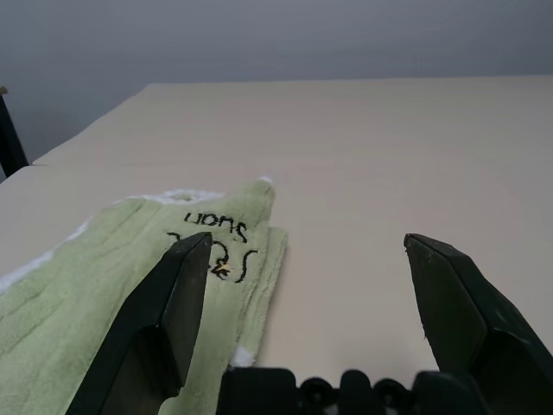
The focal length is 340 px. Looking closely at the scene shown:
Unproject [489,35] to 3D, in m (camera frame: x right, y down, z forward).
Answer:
(0.569, -0.465, 0.897)

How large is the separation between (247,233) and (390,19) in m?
0.916

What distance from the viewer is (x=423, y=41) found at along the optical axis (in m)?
0.913

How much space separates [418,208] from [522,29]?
0.894m

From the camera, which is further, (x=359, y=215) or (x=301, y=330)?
(x=359, y=215)

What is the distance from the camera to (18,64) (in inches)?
41.32

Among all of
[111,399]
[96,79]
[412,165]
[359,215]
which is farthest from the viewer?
[96,79]

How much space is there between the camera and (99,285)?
17.3 cm

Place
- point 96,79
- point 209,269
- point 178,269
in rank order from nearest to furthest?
1. point 178,269
2. point 209,269
3. point 96,79

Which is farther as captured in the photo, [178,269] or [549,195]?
[549,195]

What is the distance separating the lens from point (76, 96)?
42.61 inches

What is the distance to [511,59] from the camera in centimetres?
92.2

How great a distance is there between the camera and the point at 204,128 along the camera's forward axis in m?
0.584

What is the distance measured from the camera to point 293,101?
0.749 meters

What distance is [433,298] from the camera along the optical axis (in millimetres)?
97

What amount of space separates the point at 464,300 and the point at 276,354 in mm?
129

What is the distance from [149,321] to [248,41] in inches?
39.36

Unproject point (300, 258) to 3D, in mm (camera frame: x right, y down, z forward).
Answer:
(18, 38, 263)

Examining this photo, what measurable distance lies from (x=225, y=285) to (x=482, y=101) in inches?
30.04

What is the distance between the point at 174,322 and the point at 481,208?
332 millimetres

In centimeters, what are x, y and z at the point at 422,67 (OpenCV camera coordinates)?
(41.0, -39.6, 94.3)

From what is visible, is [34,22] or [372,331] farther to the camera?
[34,22]

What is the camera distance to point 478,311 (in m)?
0.075
